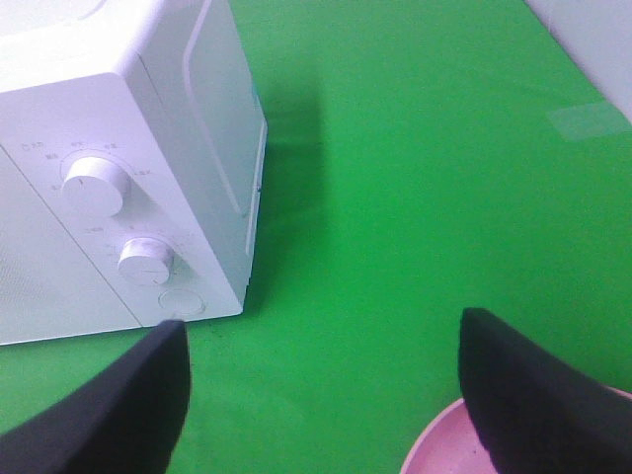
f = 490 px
> In this picture, how far from the camera is the white microwave casing located at <132, 122> (centimetres)? Number only.
28.6
> What planar nudge makes the fingers point straight at the white microwave casing located at <132, 122> (centimetres)? Number only. Positive means right and down.
-10.2, -2.2
